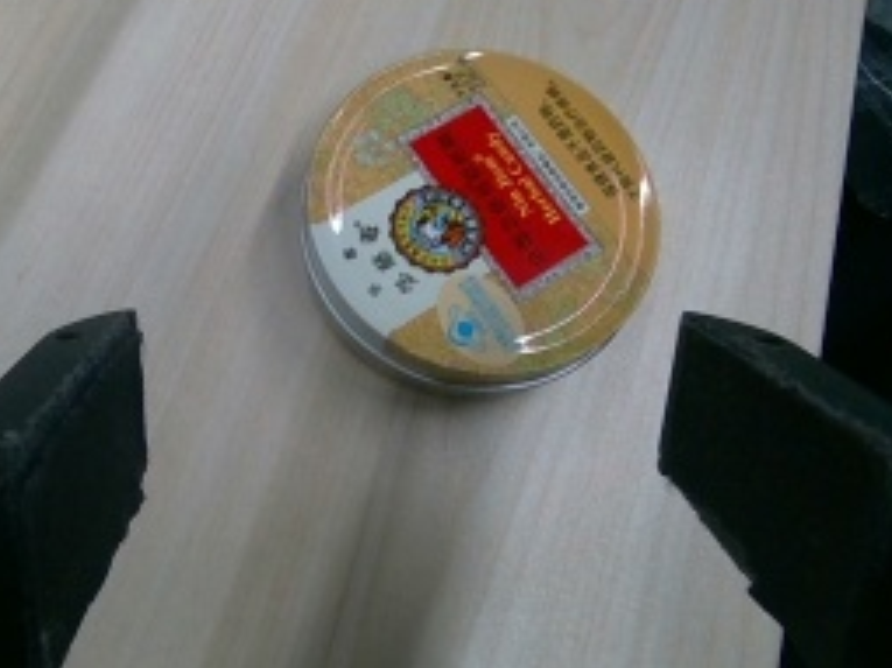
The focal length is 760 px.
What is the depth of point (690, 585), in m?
0.15
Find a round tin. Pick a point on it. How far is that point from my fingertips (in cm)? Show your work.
Where the fingertips would meet: pixel (404, 362), depth ~ 11.4 cm
Round tin: pixel (480, 215), depth ~ 14.7 cm
Ahead = object depth - fingertip depth = 14.7 - 11.4 = 3.3 cm
Right of the fingertips ~ 1.8 cm
Down from the fingertips ~ -2.6 cm
Distance = sqrt(ahead**2 + right**2 + down**2) = sqrt(3.3**2 + 1.8**2 + (-2.6)**2) = 4.6 cm
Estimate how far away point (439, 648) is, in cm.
14.5
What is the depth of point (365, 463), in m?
0.15
